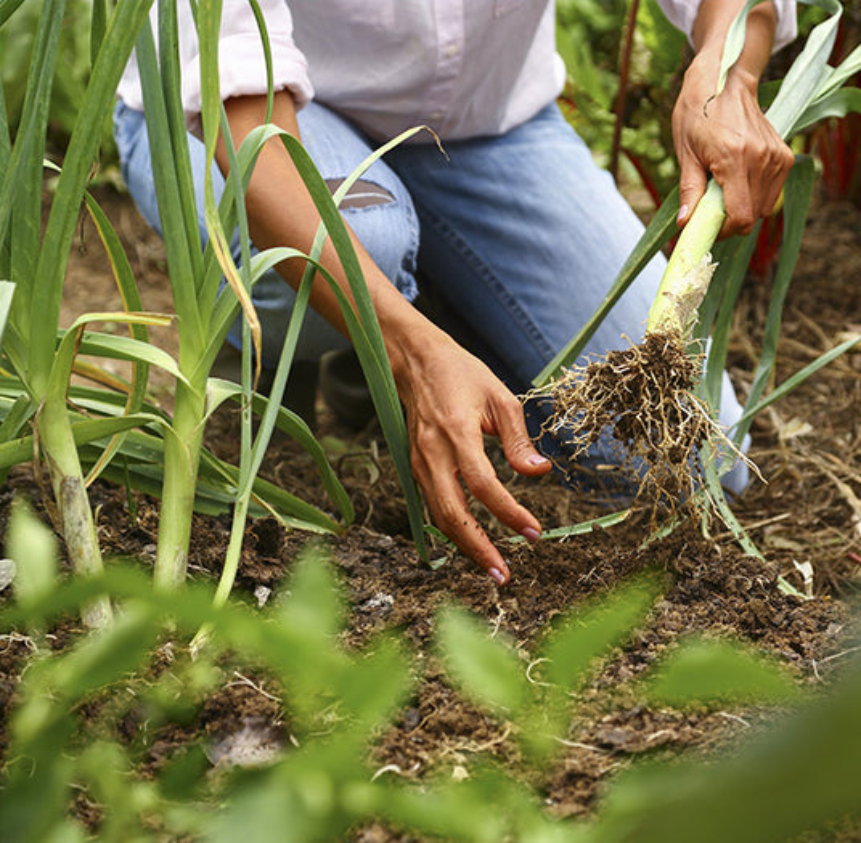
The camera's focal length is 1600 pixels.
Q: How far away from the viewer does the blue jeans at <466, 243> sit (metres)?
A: about 1.328 metres
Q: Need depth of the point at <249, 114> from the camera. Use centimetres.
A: about 102.4 centimetres
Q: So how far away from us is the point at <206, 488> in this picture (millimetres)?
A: about 958 millimetres
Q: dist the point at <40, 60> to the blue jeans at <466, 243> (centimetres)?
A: about 57.5 centimetres
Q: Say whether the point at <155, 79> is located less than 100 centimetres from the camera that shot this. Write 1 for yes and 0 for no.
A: 1
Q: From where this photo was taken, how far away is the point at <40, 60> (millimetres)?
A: about 799 millimetres
